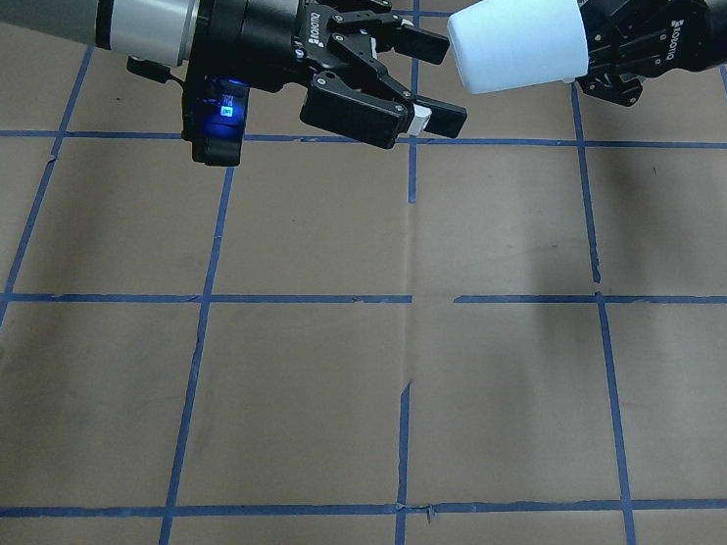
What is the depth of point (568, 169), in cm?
95.6
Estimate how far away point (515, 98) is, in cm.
101.4
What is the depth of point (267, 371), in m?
0.802
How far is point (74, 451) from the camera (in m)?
0.747
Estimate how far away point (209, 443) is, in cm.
75.7
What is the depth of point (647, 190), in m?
0.946
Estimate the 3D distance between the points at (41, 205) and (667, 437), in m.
0.841
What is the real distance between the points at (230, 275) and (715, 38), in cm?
63.7
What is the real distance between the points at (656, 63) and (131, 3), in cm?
36.9
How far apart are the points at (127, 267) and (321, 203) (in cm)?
25.2
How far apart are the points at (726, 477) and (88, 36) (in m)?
0.751
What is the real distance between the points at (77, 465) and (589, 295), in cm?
61.4
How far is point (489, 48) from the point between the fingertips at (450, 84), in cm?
4.3
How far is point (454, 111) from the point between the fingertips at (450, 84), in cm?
5.1
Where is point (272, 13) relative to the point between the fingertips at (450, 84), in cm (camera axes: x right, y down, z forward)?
-10.4, -2.9, -8.3
